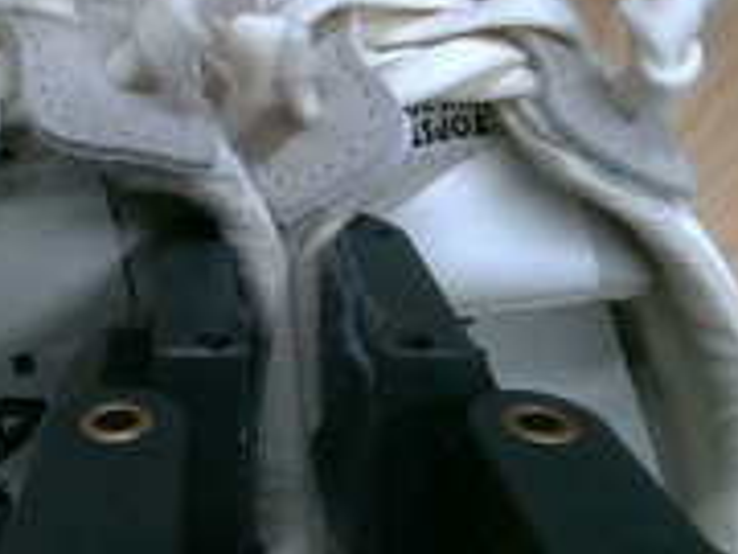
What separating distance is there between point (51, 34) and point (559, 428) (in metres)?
0.061

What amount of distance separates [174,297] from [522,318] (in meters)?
0.053

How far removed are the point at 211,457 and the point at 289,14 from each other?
0.051 meters

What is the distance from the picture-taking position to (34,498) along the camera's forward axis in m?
0.059

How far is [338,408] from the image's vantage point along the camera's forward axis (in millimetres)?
86

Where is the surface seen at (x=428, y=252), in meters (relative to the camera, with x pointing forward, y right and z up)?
(0.102, 0.006, 0.003)

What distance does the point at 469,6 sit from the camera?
10.9 cm

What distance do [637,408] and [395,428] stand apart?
0.182ft

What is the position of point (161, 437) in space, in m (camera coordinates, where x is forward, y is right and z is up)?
(0.067, -0.016, -0.012)

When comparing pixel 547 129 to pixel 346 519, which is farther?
pixel 547 129

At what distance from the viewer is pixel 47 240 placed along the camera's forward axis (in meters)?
0.089

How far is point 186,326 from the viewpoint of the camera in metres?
0.077

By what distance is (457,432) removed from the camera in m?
0.077

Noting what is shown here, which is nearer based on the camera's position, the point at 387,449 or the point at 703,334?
the point at 387,449

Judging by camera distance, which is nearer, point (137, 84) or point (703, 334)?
point (137, 84)

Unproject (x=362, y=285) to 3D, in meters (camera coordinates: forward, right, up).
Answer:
(0.085, -0.001, -0.001)

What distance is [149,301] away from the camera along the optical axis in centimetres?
9.3

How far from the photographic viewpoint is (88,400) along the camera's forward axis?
0.070 metres

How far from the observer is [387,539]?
8.0cm
